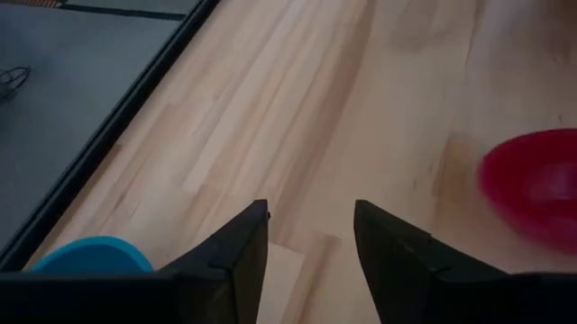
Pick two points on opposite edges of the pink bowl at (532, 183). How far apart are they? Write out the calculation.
Physical size ~ 8.5 cm
Edge pixels: (527, 134), (527, 238)
Apparent size = 238 - 134 = 104 px
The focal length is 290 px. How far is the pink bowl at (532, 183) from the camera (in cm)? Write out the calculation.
Distance = focal length * physical size / apparent size = 290 * 8.5 / 104 = 23.7 cm
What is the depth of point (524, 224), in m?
0.229
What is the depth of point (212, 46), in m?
0.452
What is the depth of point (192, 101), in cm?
40.1
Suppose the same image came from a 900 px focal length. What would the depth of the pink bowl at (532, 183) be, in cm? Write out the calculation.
Distance = focal length * physical size / apparent size = 900 * 8.5 / 104 = 73.6 cm
